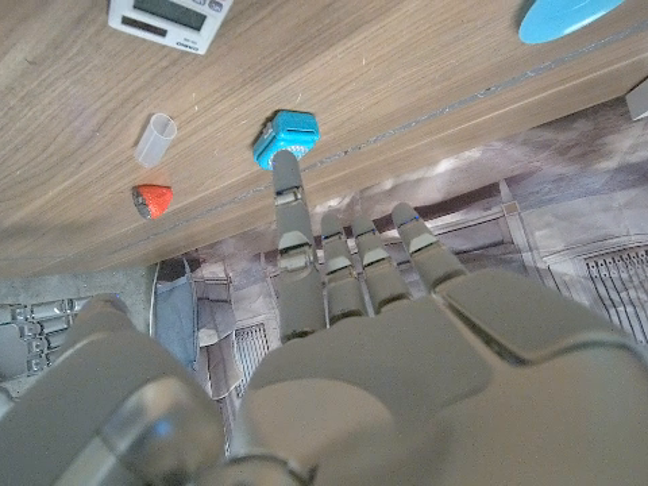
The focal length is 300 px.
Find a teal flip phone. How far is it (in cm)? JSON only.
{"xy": [288, 138], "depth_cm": 30.9}
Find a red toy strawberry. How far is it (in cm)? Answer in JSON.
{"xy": [150, 200], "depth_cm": 39.8}
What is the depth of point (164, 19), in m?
0.174
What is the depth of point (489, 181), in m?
0.638
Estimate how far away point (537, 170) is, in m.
0.596
